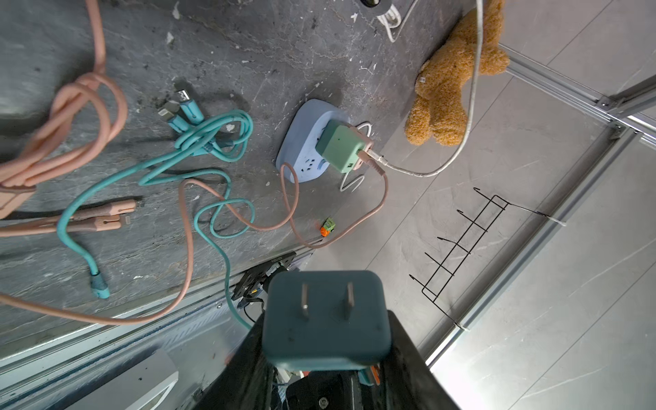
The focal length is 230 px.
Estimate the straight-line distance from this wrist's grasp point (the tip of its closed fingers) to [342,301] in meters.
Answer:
0.027

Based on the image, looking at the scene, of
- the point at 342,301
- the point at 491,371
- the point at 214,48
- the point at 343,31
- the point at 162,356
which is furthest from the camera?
the point at 491,371

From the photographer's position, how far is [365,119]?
1.460ft

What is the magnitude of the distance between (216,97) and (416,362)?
18.8 cm

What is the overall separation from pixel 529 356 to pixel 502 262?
0.762 feet

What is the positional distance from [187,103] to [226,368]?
0.465 ft

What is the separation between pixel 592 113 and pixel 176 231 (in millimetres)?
941

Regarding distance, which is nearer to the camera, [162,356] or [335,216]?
[162,356]

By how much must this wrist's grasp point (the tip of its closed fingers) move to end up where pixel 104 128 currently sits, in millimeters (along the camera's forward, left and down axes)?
(11, 103, -80)

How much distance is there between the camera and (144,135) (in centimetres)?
14.7

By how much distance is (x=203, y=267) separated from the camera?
0.987 feet

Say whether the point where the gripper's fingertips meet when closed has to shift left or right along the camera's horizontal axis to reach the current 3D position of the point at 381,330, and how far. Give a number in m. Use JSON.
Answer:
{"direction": "right", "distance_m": 0.017}

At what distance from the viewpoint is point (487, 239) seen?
0.659 m

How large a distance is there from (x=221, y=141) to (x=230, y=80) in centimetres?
4.5

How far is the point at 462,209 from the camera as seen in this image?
68.7 centimetres

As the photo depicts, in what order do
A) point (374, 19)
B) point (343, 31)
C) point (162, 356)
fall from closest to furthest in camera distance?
1. point (343, 31)
2. point (374, 19)
3. point (162, 356)

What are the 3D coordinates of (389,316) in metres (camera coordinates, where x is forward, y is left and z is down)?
(0.091, -0.025, 0.044)

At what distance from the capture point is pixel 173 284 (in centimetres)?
27.1

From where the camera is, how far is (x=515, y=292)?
2.054 feet

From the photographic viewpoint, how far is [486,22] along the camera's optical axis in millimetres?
482

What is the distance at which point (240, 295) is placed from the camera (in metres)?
0.450

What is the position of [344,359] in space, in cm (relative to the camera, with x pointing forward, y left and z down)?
(6.9, -0.5, 4.6)

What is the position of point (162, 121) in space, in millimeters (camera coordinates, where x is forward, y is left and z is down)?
(151, 108, -46)

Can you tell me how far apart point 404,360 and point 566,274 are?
806 mm

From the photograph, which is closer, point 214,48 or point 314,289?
point 314,289

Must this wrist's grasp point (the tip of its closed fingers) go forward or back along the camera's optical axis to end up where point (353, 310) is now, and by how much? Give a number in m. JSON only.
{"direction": "back", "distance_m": 0.021}

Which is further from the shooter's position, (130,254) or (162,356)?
(162,356)
